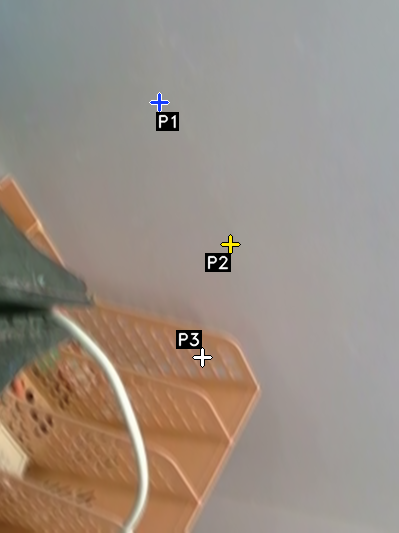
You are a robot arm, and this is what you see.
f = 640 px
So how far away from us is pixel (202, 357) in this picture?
73.2 centimeters
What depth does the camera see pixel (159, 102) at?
64.0 centimeters
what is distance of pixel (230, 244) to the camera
68.7 centimeters
